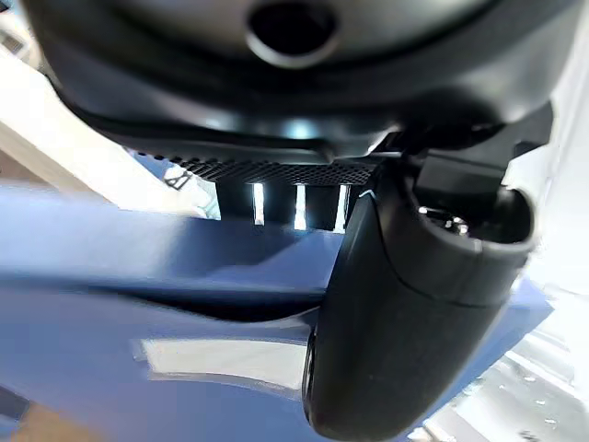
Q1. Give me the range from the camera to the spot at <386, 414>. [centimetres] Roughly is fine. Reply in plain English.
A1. From the lens, the spot at <386, 414> is about 8 centimetres away.

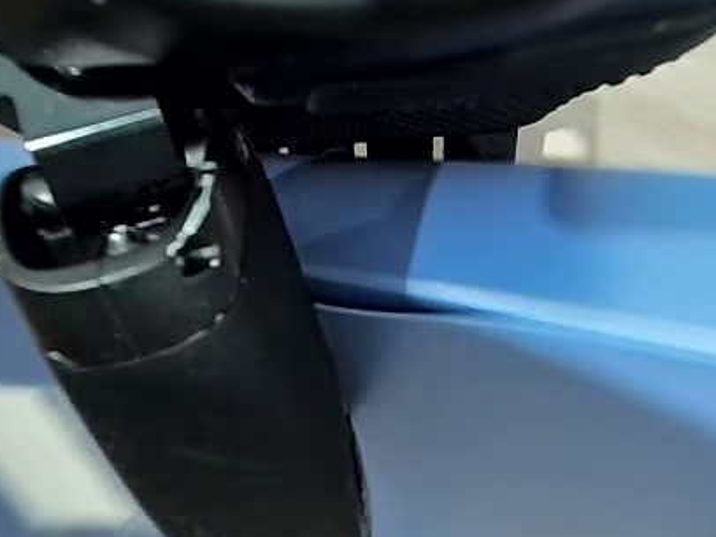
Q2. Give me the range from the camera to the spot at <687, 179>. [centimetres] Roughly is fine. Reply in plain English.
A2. From the lens, the spot at <687, 179> is about 9 centimetres away.

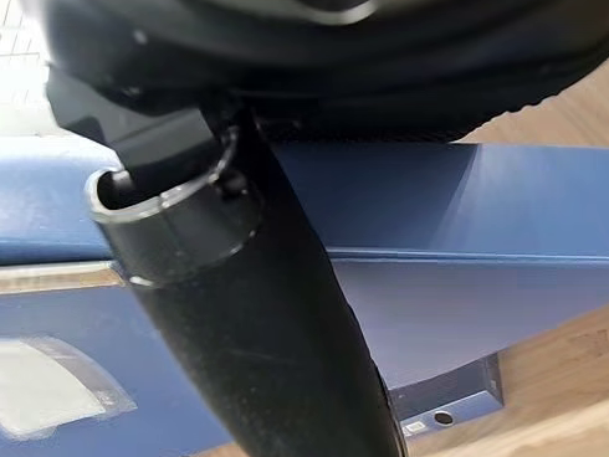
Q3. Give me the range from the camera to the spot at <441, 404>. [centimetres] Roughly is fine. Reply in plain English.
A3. From the lens, the spot at <441, 404> is about 47 centimetres away.

